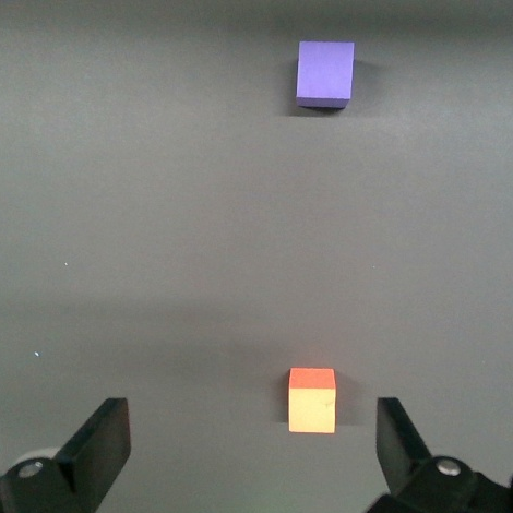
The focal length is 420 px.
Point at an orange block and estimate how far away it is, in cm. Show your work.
Position in the image: (312, 402)
Edges: (310, 432), (313, 368)
Span in the image = sqrt((313 - 310)**2 + (432 - 368)**2) = 64 px
Real span ~ 8.5 cm
Distance from the camera = focal length * real span / span in the image = 420 * 8.5 / 64 = 55.8 cm
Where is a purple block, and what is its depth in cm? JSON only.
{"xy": [326, 73], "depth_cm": 47.0}
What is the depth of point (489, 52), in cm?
50.6
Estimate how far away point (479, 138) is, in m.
0.525
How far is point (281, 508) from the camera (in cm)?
64.5
